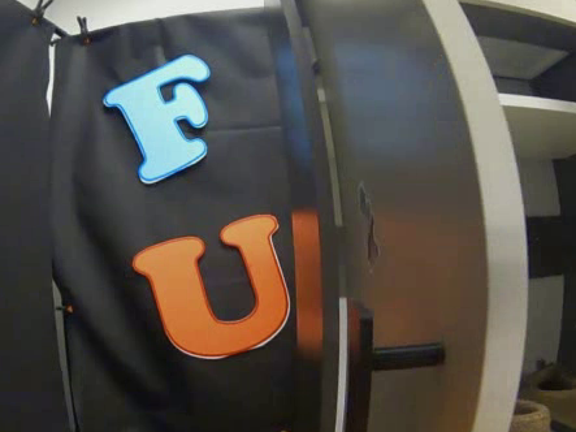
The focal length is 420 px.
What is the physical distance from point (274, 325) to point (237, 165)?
425mm

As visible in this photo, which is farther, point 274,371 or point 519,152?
point 274,371

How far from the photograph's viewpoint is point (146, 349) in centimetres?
86.2

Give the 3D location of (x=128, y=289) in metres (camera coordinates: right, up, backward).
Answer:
(-0.361, -0.189, -0.880)

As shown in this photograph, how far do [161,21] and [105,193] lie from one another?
58.4 cm

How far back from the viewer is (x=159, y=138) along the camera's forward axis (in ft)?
3.148

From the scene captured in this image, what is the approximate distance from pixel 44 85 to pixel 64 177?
0.959 feet

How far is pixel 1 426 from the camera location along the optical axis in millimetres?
585

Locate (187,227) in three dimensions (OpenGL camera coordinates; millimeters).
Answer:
(-226, -27, -924)

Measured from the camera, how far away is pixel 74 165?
2.971 feet

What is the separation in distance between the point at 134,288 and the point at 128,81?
60.6 centimetres

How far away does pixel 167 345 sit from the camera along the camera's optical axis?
863 millimetres

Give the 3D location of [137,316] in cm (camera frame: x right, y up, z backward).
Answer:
(-33.9, -26.1, -87.5)

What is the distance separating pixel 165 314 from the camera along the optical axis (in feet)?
2.851

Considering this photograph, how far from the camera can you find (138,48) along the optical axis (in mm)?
996

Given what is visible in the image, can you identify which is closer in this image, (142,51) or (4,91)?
(4,91)

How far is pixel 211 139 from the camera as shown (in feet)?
3.189

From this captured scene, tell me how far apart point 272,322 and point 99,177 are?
0.558 metres

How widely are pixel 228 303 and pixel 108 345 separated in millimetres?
298

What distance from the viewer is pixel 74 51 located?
95.6 centimetres

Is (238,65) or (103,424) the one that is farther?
(238,65)
